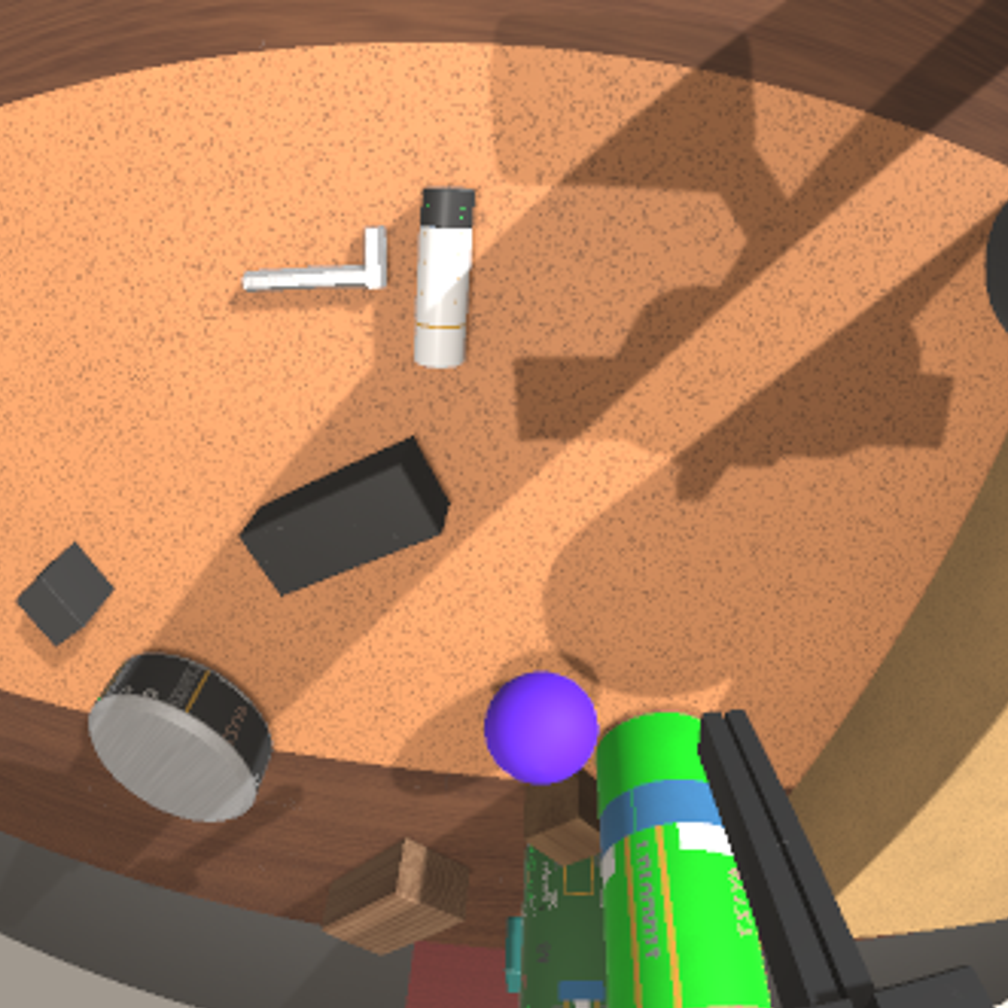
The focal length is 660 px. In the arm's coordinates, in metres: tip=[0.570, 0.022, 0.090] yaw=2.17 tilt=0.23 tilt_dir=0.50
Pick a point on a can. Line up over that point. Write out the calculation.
Can: pixel (671, 896)
Spot straight below the gripper: (653, 488)
Gap right in the image ≈ 0.006 m
Gap up in the image ≈ -0.100 m
Image right, in the arm's axes = (cos(yaw), sin(yaw)) = (cos(2.17), sin(2.17)) = (-0.564, 0.826)
Image up, in the arm's axes = (-sin(yaw), cos(yaw)) = (-0.826, -0.564)
Move = gap right × image right + gap up × image up = 0.006 × (-0.564, 0.826) + (-0.100) × (-0.826, -0.564) = (0.079, 0.061) m
New position = tip + move = (0.570, 0.022) + (0.079, 0.061) = (0.649, 0.083) m
Length of the move = √(0.079² + 0.061²) = 0.100 m
Lined up to begin with (within 0.02 m)? 0.100 ≥ 0.02, so no
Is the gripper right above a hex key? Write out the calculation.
Hex key: pixel (330, 275)
Spot straight below the gripper: (653, 488)
Gap right in the image ≈ -0.094 m
Gap up in the image ≈ 0.073 m
Image right, in the arm's axes = (cos(yaw), sin(yaw)) = (cos(2.17), sin(2.17)) = (-0.564, 0.826)
Image up, in the arm's axes = (-sin(yaw), cos(yaw)) = (-0.826, -0.564)
Move = gap right × image right + gap up × image up = -0.094 × (-0.564, 0.826) + 0.073 × (-0.826, -0.564) = (-0.007, -0.119) m
New position = tip + move = (0.570, 0.022) + (-0.007, -0.119) = (0.563, -0.097) m
Length of the move = √((-0.007)² + (-0.119)²) = 0.119 m
Lined up (within 0.02 m)? 0.119 ≥ 0.02, so no
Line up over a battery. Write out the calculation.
Battery: pixel (443, 275)
Spot straight below the gripper: (653, 488)
Gap right in the image ≈ -0.060 m
Gap up in the image ≈ 0.071 m
Image right, in the arm's axes = (cos(yaw), sin(yaw)) = (cos(2.17), sin(2.17)) = (-0.564, 0.826)
Image up, in the arm's axes = (-sin(yaw), cos(yaw)) = (-0.826, -0.564)
Move = gap right × image right + gap up × image up = -0.060 × (-0.564, 0.826) + 0.071 × (-0.826, -0.564) = (-0.025, -0.090) m
New position = tip + move = (0.570, 0.022) + (-0.025, -0.090) = (0.545, -0.068) m
Length of the move = √((-0.025)² + (-0.090)²) = 0.093 m
Lined up to begin with (within 0.02 m)? 0.093 ≥ 0.02, so no
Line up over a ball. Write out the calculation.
Ball: pixel (540, 729)
Spot straight below the gripper: (653, 488)
Gap right in the image ≈ -0.037 m
Gap up in the image ≈ -0.073 m
Image right, in the arm's axes = (cos(yaw), sin(yaw)) = (cos(2.17), sin(2.17)) = (-0.564, 0.826)
Image up, in the arm's axes = (-sin(yaw), cos(yaw)) = (-0.826, -0.564)
Move = gap right × image right + gap up × image up = -0.037 × (-0.564, 0.826) + (-0.073) × (-0.826, -0.564) = (0.081, 0.011) m
New position = tip + move = (0.570, 0.022) + (0.081, 0.011) = (0.651, 0.033) m
Length of the move = √(0.081² + 0.011²) = 0.082 m
Lined up to begin with (within 0.02 m)? 0.082 ≥ 0.02, so no
